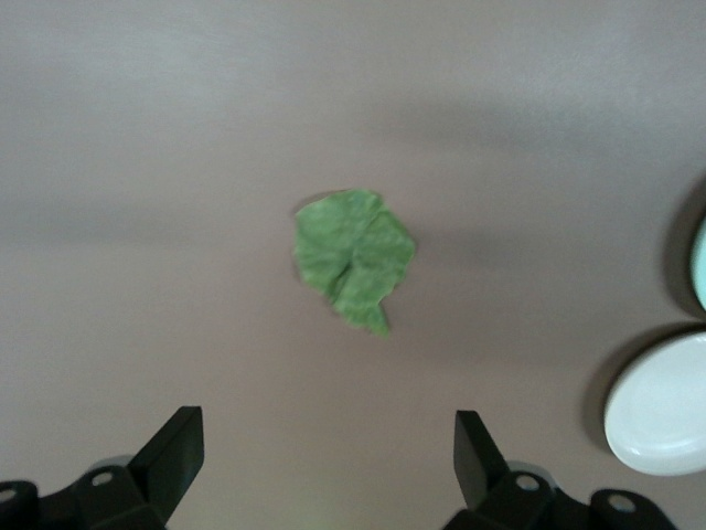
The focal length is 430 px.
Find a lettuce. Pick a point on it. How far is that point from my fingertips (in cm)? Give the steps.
Where the fingertips would meet: pixel (329, 431), depth: about 16.4 cm
Lettuce: pixel (353, 257), depth: about 40.4 cm
Ahead = object depth - fingertip depth = 40.4 - 16.4 = 24.0 cm
Right of the fingertips: about 0.8 cm
Down from the fingertips: about -7.3 cm
Total distance = sqrt(ahead^2 + right^2 + down^2) = sqrt(24.0^2 + 0.8^2 + (-7.3)^2) = 25.1 cm
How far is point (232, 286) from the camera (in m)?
0.417
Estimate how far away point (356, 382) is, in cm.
46.7
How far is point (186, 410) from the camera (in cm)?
14.6
